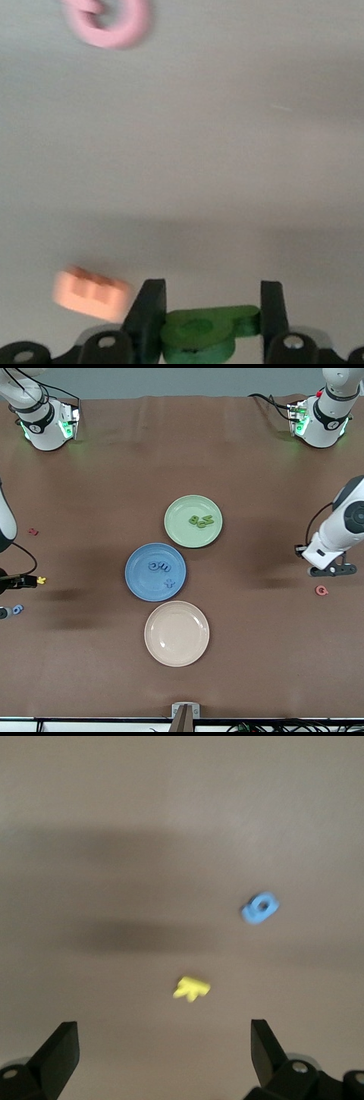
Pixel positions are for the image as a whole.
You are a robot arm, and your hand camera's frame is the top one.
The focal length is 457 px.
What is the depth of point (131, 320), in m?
0.131
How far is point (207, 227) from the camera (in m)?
0.226
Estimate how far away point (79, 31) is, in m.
0.200
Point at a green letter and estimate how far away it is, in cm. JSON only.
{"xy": [201, 332], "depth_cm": 14.2}
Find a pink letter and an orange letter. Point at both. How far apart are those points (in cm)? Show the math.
Pink letter: at (105, 9), depth ≈ 20.4 cm
Orange letter: at (94, 292), depth ≈ 23.2 cm
Offset in the image plane ≈ 13.7 cm
Depth offset = 23.2 - 20.4 = 2.8 cm
Total distance = sqrt(offset in the image plane^2 + depth offset^2) = sqrt(13.7^2 + 2.8^2) = 14.0 cm
